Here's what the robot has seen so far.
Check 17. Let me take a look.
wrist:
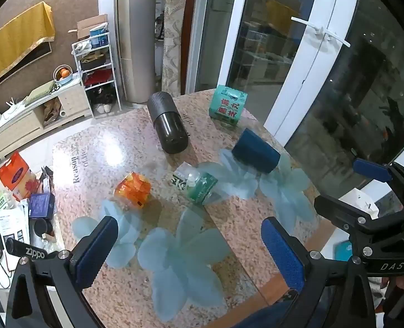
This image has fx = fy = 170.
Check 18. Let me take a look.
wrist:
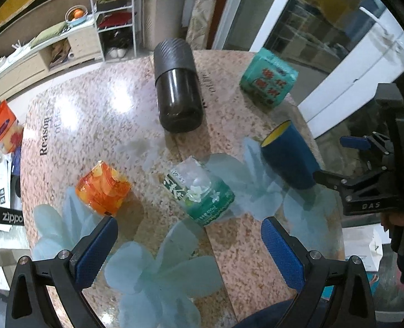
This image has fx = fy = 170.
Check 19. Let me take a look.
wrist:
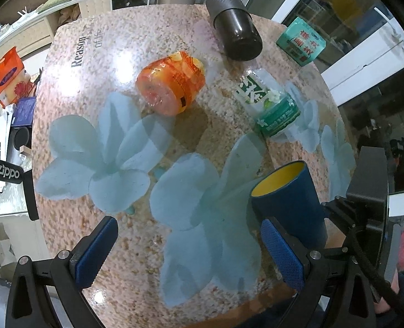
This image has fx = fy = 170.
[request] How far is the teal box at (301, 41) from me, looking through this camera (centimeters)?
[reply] about 25.5 centimeters
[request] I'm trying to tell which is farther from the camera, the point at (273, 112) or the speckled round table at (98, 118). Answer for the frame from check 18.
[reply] the point at (273, 112)
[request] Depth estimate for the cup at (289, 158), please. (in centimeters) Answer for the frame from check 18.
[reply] about 25.6 centimeters
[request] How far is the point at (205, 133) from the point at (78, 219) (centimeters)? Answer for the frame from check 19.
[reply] about 18.8 centimeters
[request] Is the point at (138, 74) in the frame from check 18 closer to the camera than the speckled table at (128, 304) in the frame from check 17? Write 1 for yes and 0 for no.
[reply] 0
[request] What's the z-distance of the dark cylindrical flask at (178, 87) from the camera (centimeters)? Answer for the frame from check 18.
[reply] about 23.2 centimeters
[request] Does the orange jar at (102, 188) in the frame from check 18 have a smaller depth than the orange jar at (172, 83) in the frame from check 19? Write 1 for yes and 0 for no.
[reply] 0
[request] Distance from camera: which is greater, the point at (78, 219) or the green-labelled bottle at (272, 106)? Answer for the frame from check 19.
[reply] the green-labelled bottle at (272, 106)
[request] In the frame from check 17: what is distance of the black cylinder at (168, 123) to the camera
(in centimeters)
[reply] about 39.2 centimeters
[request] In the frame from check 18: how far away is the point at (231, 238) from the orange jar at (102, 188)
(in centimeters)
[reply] about 19.9 centimeters
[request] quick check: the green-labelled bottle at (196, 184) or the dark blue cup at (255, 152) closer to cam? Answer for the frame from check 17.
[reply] the green-labelled bottle
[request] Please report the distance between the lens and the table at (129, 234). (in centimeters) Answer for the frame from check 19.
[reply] about 16.5 centimeters
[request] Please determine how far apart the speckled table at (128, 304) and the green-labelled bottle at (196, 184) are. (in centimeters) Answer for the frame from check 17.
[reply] about 27.6 centimeters
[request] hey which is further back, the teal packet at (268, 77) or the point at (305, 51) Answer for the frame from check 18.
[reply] the point at (305, 51)
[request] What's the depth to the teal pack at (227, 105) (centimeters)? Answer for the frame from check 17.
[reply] about 45.4 centimeters
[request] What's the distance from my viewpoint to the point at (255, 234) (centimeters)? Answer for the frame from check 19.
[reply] about 20.6 centimeters
